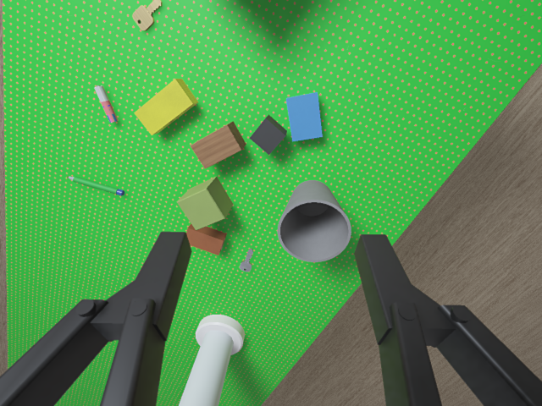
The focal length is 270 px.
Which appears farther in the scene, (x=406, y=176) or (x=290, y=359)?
(x=290, y=359)

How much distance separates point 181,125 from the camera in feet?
1.176

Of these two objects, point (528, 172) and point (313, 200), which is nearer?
point (313, 200)

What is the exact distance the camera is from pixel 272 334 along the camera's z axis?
508 millimetres

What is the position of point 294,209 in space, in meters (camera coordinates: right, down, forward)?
(0.032, 0.009, 0.378)

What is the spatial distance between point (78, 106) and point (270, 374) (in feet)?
1.895

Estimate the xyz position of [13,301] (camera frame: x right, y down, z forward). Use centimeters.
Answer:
(-52.2, 20.0, 55.2)

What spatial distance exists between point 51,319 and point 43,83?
1.556 feet

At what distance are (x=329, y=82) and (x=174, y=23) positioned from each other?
0.188 m

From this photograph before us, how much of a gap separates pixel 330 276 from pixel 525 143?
3.262 feet

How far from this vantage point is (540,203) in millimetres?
1030

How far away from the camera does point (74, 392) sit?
0.676 m

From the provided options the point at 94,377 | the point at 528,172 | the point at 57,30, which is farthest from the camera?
the point at 528,172

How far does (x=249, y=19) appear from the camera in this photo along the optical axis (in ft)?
0.981

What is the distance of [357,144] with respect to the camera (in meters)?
0.343

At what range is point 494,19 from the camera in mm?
276

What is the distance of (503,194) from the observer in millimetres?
1032
